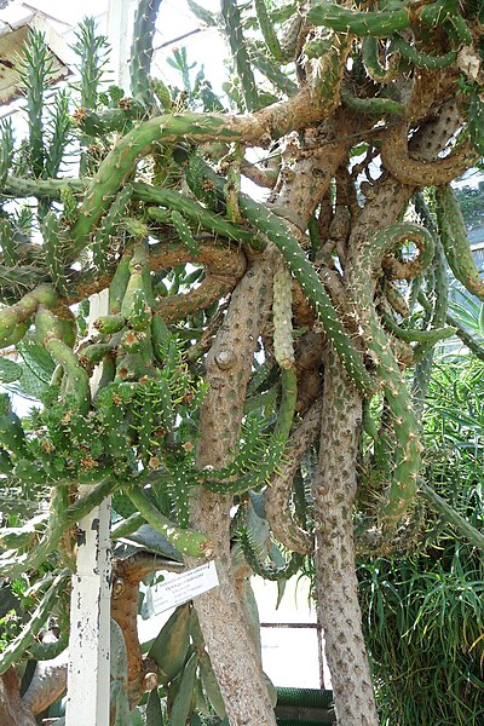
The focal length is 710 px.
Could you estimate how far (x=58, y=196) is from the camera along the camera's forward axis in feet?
5.15

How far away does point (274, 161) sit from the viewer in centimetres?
216

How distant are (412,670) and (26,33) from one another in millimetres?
2679

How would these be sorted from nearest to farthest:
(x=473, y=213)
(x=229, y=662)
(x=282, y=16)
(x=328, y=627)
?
1. (x=229, y=662)
2. (x=328, y=627)
3. (x=282, y=16)
4. (x=473, y=213)

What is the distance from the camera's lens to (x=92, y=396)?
4.82 feet

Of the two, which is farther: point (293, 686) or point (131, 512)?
point (293, 686)

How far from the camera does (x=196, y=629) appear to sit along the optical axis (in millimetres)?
2420

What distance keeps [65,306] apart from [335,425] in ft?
2.52

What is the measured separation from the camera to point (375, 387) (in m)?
1.79

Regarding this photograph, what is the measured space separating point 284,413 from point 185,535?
558 mm

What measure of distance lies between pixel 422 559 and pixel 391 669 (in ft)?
1.50

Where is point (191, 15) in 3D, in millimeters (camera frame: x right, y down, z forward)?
(-155, -1076, 2193)

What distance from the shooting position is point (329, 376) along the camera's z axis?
1.92 metres

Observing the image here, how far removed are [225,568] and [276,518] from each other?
25 centimetres

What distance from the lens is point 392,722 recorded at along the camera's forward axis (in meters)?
2.84

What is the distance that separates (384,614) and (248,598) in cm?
61

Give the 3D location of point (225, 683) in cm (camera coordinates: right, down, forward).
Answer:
(-3, 68, 151)

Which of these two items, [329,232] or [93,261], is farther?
[329,232]

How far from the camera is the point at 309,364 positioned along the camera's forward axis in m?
2.02

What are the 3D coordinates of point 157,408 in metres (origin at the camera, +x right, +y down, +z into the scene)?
(-0.16, 0.08, 1.31)

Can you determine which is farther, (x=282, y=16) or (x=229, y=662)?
(x=282, y=16)

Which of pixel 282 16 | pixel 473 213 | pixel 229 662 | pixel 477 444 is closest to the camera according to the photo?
pixel 229 662

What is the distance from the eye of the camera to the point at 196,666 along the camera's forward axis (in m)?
2.43
